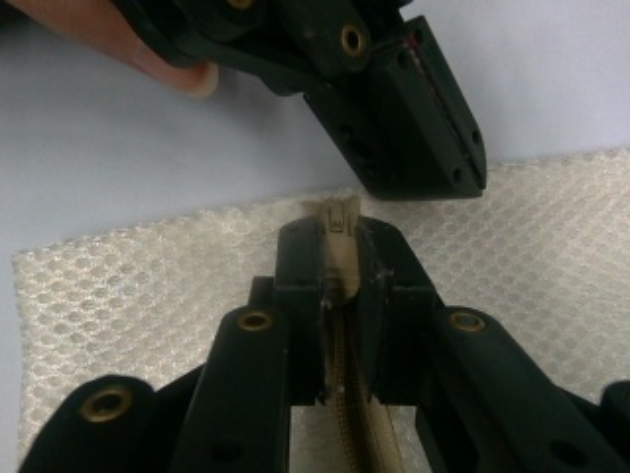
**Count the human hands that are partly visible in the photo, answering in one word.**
One

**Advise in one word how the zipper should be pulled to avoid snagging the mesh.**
Gently

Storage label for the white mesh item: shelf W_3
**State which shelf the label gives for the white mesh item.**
The white mesh item goes on shelf W_3.

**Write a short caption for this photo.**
Black gripper holding a zipper pull

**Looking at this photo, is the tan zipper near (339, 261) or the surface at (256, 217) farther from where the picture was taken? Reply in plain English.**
Between the tan zipper near (339, 261) and the surface at (256, 217), the one lying at greater depth is the surface at (256, 217).

